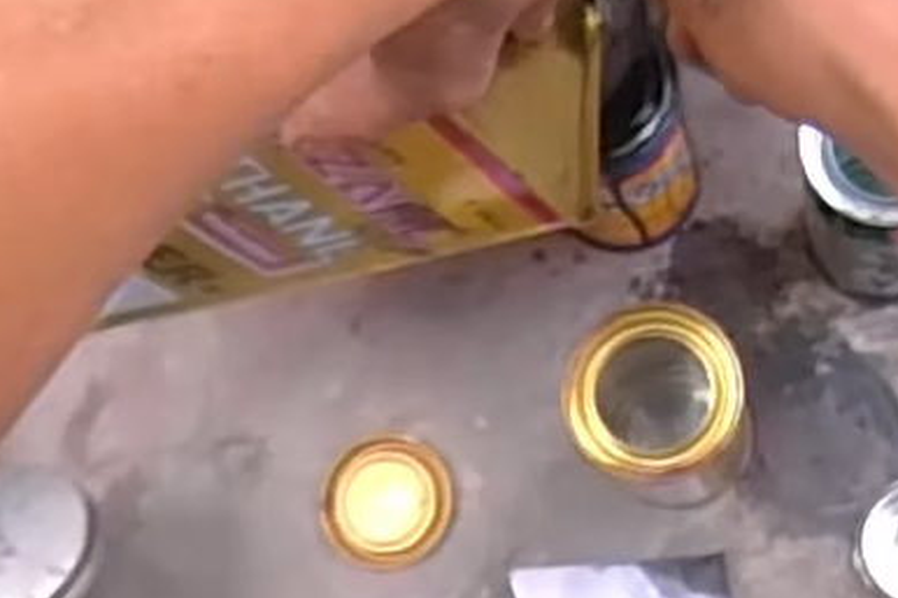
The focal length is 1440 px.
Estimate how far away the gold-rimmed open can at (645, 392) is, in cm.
65.0
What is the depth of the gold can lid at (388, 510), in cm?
71.3
